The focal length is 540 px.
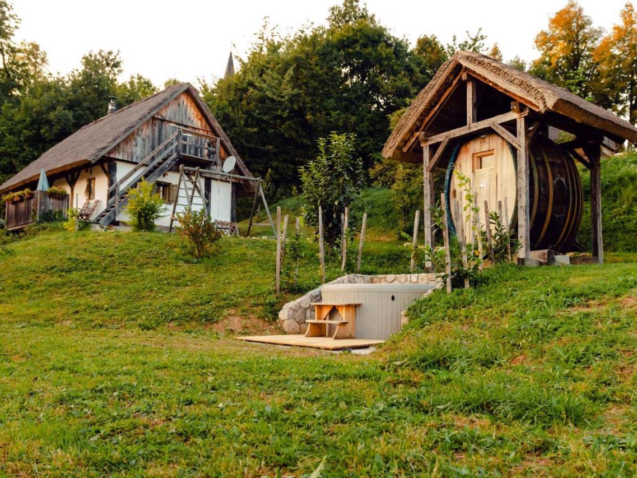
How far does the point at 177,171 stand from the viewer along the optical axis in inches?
980

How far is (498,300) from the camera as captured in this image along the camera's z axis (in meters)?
7.11

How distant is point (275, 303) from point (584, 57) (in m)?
26.6

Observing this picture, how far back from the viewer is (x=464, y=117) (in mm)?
12107

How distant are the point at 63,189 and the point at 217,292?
52.3 feet

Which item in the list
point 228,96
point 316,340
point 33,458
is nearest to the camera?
point 33,458

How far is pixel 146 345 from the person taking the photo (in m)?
7.80

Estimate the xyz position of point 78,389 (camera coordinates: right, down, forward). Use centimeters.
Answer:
(-228, 143, 509)

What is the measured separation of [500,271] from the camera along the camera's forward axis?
332 inches

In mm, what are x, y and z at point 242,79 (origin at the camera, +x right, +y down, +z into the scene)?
(-4968, -10489, 35273)

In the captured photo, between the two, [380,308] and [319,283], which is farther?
[319,283]

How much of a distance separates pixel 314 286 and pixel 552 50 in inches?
989

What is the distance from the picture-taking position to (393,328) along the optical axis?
9.26 metres

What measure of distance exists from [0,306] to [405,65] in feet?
92.2

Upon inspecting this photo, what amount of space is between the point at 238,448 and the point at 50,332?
23.6 ft

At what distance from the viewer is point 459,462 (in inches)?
125

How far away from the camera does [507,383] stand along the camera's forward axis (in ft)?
14.8

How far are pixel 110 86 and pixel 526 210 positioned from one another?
37210 mm

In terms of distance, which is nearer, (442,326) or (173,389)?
(173,389)

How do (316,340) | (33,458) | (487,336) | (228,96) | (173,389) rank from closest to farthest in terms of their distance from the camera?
(33,458) < (173,389) < (487,336) < (316,340) < (228,96)

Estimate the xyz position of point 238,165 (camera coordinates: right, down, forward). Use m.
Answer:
(-3.82, -3.55, 25.79)

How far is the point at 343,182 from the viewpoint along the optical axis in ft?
46.7

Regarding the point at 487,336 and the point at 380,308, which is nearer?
the point at 487,336
